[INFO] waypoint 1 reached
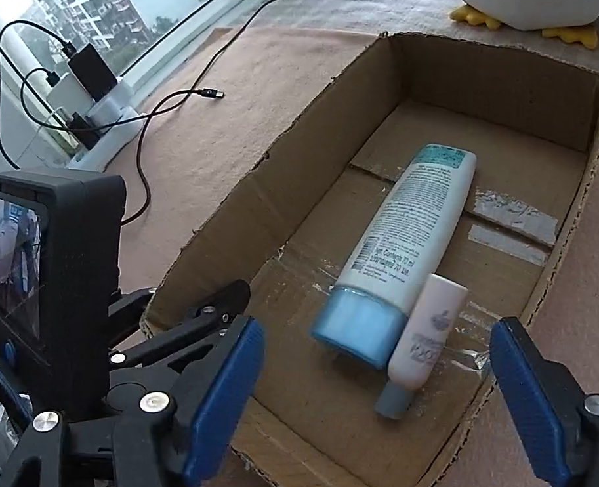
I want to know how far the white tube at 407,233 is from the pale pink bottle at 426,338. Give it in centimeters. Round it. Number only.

6

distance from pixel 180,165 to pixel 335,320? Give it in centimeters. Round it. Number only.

26

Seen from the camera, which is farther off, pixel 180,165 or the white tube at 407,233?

pixel 180,165

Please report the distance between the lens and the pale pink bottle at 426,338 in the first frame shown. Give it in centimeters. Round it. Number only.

18

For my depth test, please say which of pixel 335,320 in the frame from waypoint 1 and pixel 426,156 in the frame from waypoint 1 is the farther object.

pixel 426,156 in the frame from waypoint 1

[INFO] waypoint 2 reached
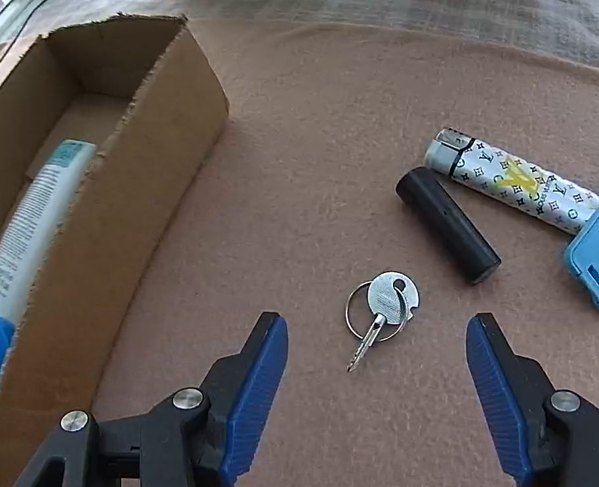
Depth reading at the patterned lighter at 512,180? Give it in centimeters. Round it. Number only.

15

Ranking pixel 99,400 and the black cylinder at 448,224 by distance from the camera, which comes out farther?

pixel 99,400

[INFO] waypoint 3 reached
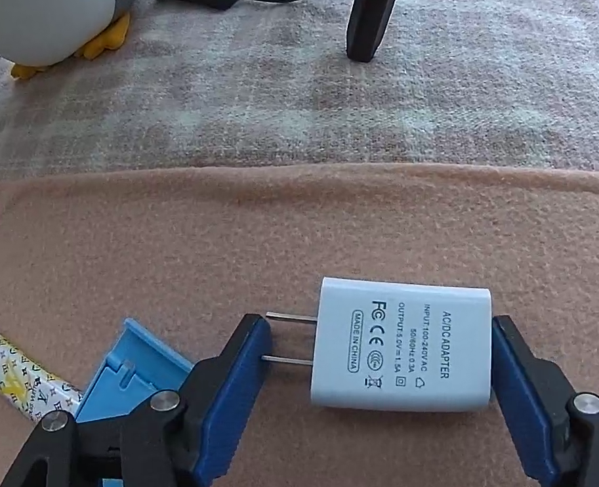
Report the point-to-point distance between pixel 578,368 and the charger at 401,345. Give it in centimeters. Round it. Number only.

7

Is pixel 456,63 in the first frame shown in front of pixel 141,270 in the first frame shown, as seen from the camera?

yes

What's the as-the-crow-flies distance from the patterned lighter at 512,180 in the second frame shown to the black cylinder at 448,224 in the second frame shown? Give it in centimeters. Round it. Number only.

4

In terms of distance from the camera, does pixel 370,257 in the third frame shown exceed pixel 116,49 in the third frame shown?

no

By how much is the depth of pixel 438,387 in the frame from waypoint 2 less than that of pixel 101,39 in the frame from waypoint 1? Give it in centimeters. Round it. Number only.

33

